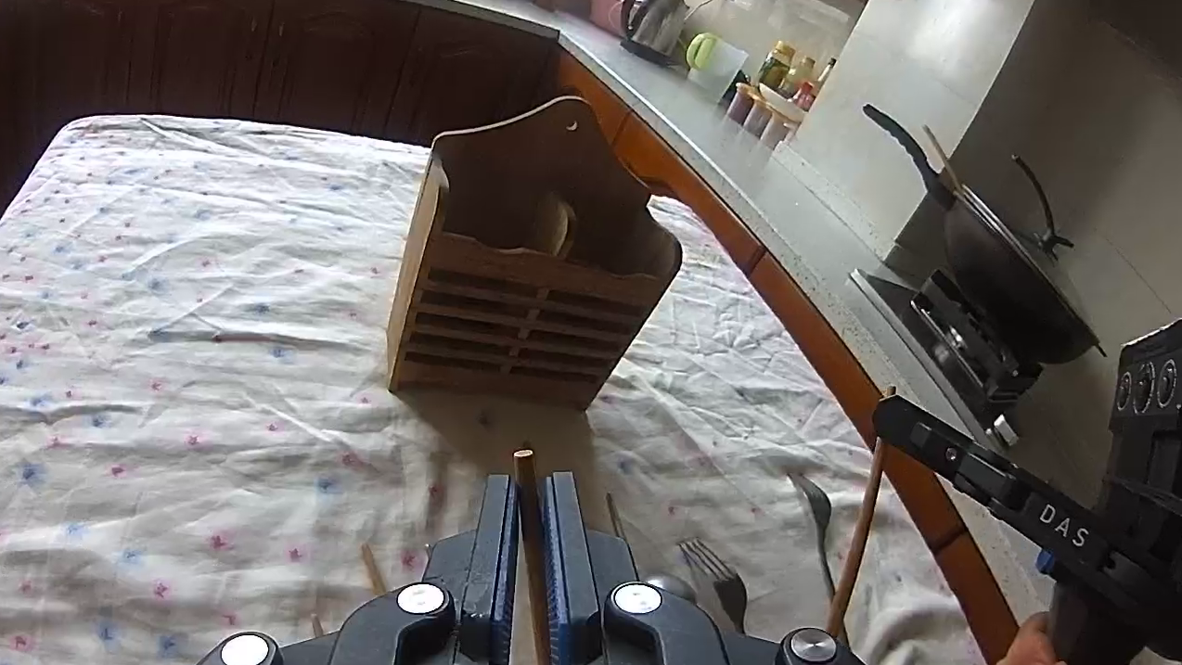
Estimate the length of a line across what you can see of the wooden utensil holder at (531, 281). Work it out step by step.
Actual size ≈ 19.2 cm
Edges: (524, 401), (555, 98)
Size in the image = sqrt((555 - 524)^2 + (401 - 98)^2) = 305 px
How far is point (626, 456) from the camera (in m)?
0.38
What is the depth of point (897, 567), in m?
0.39
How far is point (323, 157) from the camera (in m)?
0.52
